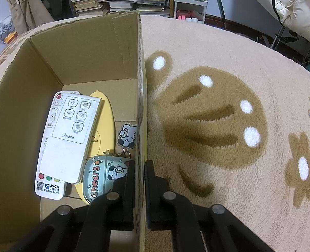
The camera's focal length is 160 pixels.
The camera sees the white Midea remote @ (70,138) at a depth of 0.16 m.
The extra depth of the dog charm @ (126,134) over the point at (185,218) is 0.13 m.
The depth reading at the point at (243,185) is 0.16 m.
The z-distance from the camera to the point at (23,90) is 0.13 m.
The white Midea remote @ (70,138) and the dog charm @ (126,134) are 0.07 m apart.
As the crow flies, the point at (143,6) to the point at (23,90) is 1.01 m.
